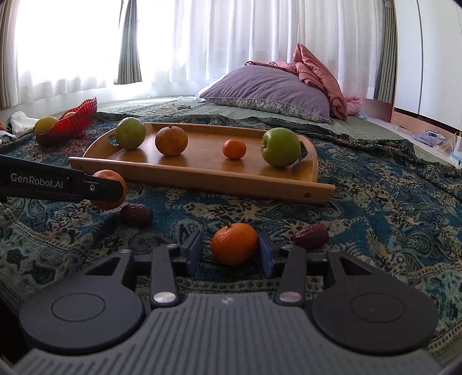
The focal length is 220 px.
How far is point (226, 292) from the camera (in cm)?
12.7
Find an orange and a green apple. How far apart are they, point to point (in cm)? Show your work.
Orange: pixel (233, 242), depth ≈ 12.4 cm
Green apple: pixel (281, 150), depth ≈ 28.4 cm
Gap across the image ≈ 10.6 cm
Depth gap = 28.4 − 12.4 = 16.0 cm
Straight-line distance = √(gap across the image² + depth gap²) = √(10.6² + 16.0²) = 19.2 cm
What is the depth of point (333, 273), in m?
0.067
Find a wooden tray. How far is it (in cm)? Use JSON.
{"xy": [202, 154], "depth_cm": 34.7}
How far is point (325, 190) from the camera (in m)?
0.224
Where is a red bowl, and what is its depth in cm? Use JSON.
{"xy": [72, 127], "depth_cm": 42.0}
